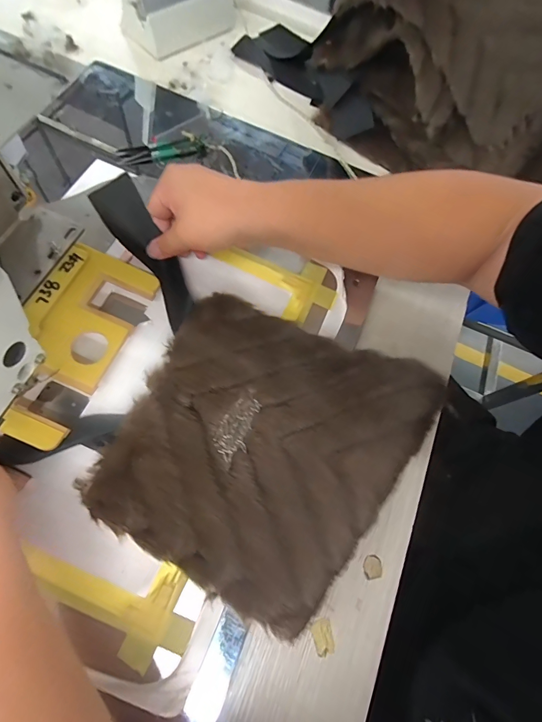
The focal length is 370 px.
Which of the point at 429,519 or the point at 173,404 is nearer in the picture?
the point at 173,404

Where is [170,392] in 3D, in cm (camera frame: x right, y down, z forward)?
(-9.0, 2.8, 32.8)

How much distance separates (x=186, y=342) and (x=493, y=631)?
12.39 inches

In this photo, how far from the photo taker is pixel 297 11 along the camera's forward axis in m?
0.60

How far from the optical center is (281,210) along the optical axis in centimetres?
33.0

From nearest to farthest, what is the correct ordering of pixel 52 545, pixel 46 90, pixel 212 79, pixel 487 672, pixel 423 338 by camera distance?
pixel 487 672 → pixel 52 545 → pixel 423 338 → pixel 46 90 → pixel 212 79

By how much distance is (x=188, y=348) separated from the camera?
34.3cm

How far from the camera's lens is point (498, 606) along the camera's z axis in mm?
245

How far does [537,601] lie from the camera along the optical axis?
22.6 centimetres

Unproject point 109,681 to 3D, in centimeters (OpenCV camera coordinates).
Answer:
(-11.7, 23.3, 26.6)

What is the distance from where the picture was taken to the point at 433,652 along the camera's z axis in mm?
267

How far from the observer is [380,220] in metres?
0.34

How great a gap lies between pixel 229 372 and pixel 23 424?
6.83 inches

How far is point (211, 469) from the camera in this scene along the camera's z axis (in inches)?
12.30

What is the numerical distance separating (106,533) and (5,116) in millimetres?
500

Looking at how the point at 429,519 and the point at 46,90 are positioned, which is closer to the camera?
the point at 429,519

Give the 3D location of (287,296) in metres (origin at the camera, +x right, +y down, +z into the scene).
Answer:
(0.018, -0.070, 0.398)

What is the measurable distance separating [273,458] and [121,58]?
2.021ft

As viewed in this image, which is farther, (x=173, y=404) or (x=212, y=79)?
(x=212, y=79)

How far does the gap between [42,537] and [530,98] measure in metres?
0.67

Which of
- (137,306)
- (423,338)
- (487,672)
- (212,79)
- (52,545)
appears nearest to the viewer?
(487,672)

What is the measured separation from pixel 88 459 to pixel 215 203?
0.814 ft

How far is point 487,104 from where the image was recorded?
41.2 cm
